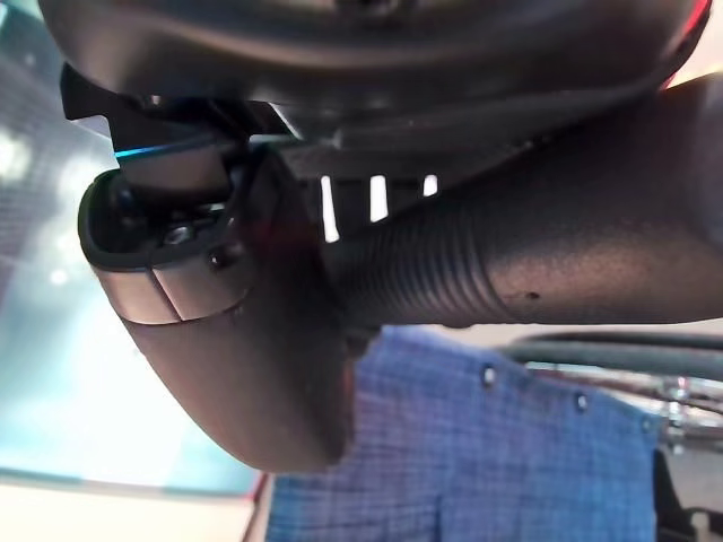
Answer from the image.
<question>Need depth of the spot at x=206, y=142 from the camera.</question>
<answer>around 5.5 centimeters</answer>
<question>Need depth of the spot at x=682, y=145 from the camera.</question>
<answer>around 4.7 centimeters</answer>
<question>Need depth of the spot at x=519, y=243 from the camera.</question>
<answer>around 6.1 centimeters</answer>
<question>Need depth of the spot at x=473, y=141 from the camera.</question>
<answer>around 6.3 centimeters</answer>
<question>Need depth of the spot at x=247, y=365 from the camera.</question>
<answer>around 7.0 centimeters</answer>
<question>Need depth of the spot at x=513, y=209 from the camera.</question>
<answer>around 6.1 centimeters</answer>
